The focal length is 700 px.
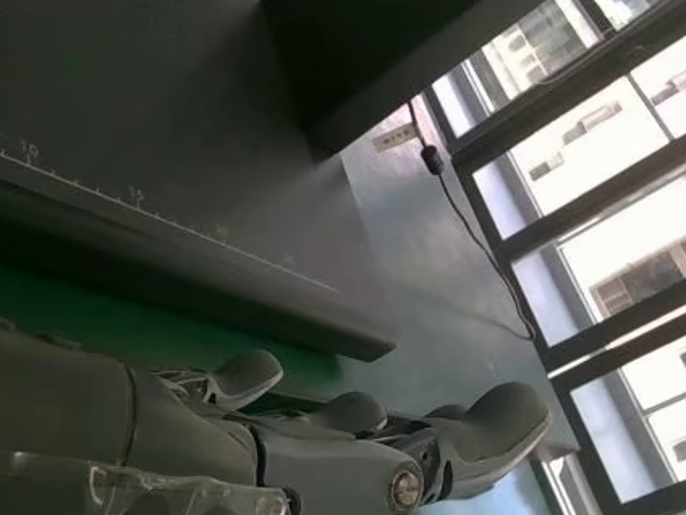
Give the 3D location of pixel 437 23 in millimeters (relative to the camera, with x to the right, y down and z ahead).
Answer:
(56, -139, 407)

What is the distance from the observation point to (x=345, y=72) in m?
0.44

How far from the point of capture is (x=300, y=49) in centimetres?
46.6

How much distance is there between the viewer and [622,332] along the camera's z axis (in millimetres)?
2355

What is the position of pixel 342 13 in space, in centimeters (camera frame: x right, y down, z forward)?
(0.0, -16.0, 45.2)

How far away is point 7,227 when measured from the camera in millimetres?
231

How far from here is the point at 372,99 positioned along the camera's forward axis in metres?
0.43

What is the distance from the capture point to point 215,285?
297mm

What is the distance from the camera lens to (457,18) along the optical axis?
1.317 feet

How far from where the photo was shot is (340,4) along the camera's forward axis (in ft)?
1.49

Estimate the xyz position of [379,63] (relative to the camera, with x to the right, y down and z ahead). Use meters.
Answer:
(0.023, -0.119, 0.425)

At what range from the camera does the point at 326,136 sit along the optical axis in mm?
445
